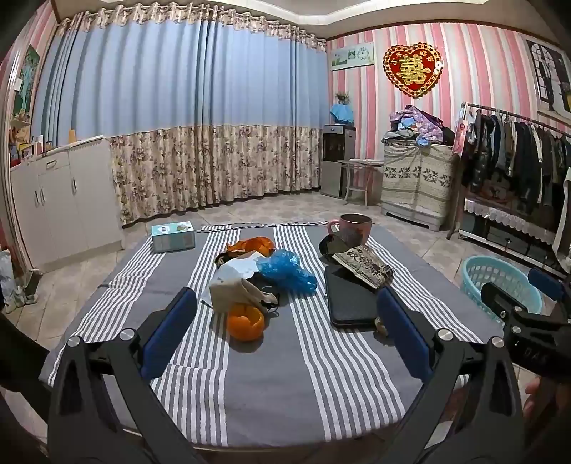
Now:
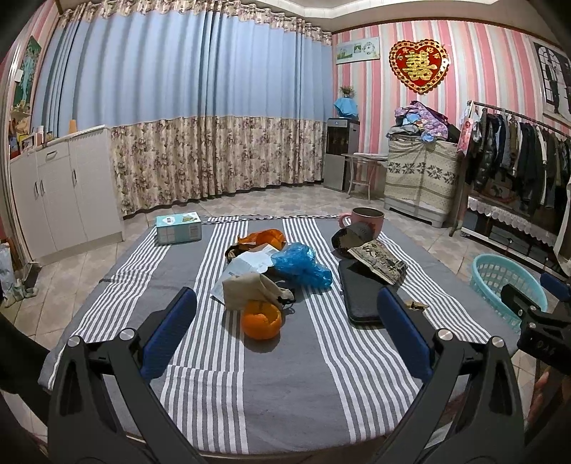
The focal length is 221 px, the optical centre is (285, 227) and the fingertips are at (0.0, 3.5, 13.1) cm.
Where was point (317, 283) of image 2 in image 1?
[302, 288]
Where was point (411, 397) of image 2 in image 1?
[390, 398]
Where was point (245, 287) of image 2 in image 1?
[230, 292]
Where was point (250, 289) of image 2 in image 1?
[235, 293]
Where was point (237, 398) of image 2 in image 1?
[219, 394]
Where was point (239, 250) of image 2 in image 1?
[228, 257]
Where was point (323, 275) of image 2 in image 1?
[307, 280]
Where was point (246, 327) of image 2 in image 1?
[231, 329]
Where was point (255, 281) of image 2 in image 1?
[237, 285]
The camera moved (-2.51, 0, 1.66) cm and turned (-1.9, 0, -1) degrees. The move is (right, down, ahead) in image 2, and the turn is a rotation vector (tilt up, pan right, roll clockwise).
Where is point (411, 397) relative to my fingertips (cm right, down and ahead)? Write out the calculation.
In image 1: (390, 398)
Lens distortion: too large to triangulate
Depth by eye ≈ 14.9 cm
Right of the camera ≈ 13.2 cm
Down from the camera ≈ 17.7 cm
Offset = (right, down, depth) − fingertips = (13.2, 17.7, 14.9) − (0.0, 3.5, 13.1) = (13.2, 14.2, 1.8) cm
Between the fingers? no
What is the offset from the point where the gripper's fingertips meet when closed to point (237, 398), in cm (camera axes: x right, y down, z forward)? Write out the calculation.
In image 1: (219, 394)
Lens distortion: too large to triangulate
Depth by eye ≈ 15.9 cm
Right of the camera ≈ -4.6 cm
Down from the camera ≈ 16.3 cm
Offset = (right, down, depth) − fingertips = (-4.6, 16.3, 15.9) − (0.0, 3.5, 13.1) = (-4.6, 12.8, 2.8) cm
Between the fingers? no
